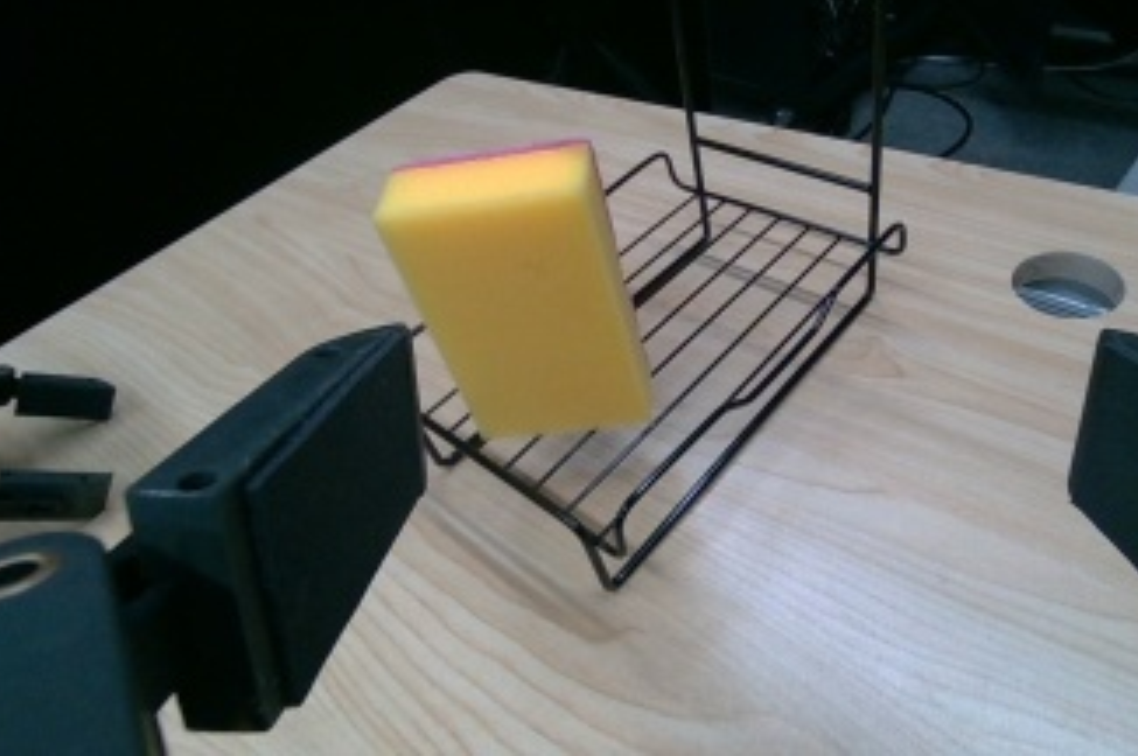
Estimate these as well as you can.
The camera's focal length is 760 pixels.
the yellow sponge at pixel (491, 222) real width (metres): 0.069
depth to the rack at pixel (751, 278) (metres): 0.410
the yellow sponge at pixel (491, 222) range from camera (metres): 0.234
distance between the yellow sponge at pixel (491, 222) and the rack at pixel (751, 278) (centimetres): 20.0
